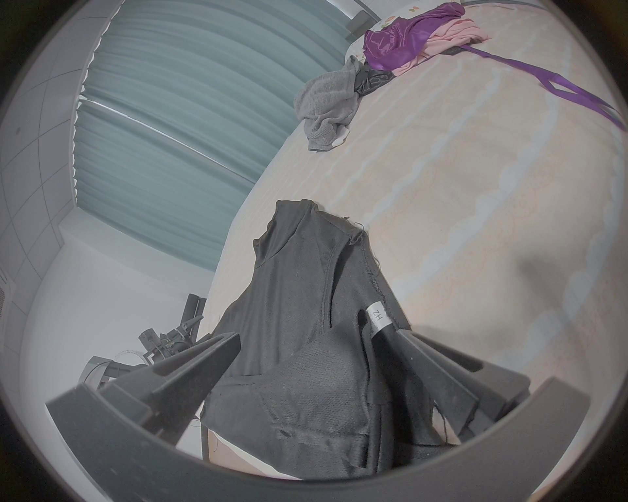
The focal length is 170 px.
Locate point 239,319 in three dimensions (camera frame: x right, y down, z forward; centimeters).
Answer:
(-15.1, 14.1, 31.8)

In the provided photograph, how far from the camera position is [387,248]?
13.5cm

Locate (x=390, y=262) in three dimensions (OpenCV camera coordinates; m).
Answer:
(0.061, 0.009, 0.128)

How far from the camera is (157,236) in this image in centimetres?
171.7

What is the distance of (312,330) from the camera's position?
15.0 cm

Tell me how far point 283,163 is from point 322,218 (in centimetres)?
60.5

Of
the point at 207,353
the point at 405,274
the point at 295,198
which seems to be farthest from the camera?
the point at 295,198

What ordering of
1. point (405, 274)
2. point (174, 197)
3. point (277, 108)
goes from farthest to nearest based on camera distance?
point (174, 197)
point (277, 108)
point (405, 274)

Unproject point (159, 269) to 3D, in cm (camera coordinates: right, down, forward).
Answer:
(-209.7, 25.0, 179.9)

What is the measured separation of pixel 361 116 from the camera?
277 millimetres

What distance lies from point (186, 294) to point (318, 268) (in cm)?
256.8

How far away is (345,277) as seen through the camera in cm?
14.6

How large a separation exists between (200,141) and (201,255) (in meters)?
1.636

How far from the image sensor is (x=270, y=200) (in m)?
0.540

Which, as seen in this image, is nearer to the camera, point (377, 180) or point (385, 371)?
point (385, 371)

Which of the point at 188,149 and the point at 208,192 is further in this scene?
the point at 208,192

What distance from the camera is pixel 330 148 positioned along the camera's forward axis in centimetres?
30.8

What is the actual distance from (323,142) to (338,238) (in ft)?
0.777

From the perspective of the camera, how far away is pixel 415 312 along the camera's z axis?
0.098m

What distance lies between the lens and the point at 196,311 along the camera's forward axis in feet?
6.187

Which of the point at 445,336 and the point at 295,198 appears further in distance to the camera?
the point at 295,198

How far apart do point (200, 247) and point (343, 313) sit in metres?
2.629

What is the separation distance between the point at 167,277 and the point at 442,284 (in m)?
2.733
